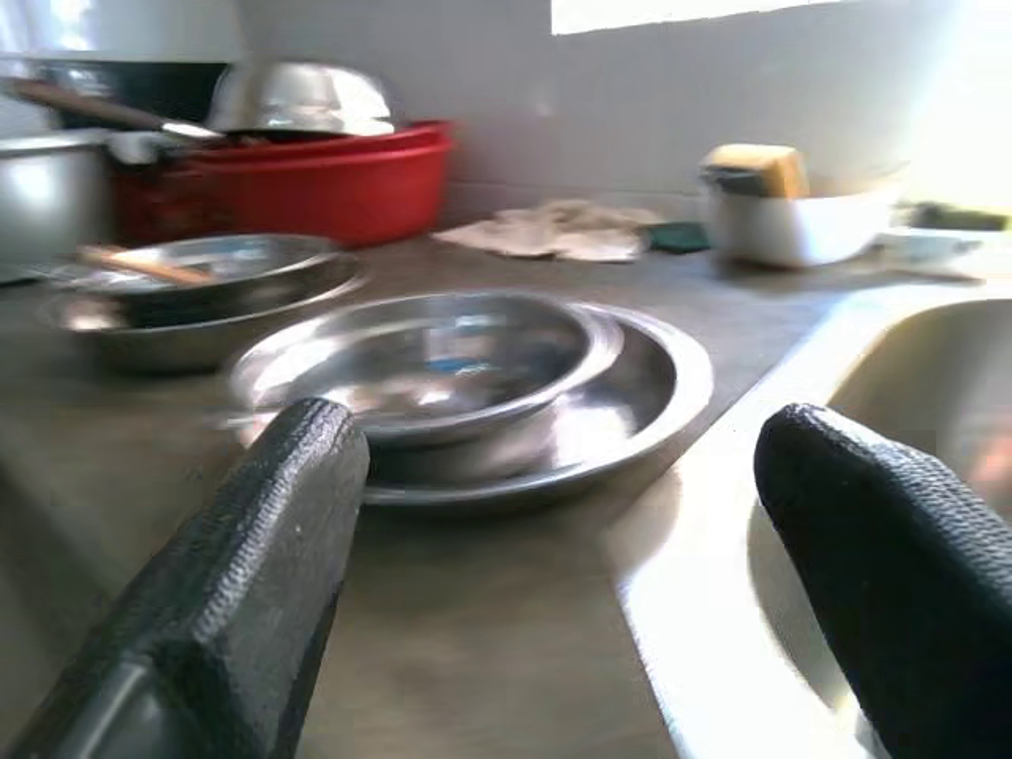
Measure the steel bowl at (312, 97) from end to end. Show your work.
Actual span ≈ 18.0 cm
Opposite edges: (214, 95), (388, 100)
Apparent span = sqrt((388 - 214)^2 + (100 - 95)^2) = 174 px
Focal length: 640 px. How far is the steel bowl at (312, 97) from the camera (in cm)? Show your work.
Distance from the camera = focal length * actual span / apparent span = 640 * 18.0 / 174 = 66.2 cm
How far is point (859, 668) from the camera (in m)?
0.077
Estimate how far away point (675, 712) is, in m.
0.150
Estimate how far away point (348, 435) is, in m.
0.091
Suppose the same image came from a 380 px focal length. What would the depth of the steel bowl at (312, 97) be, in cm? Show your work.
Distance from the camera = focal length * actual span / apparent span = 380 * 18.0 / 174 = 39.3 cm
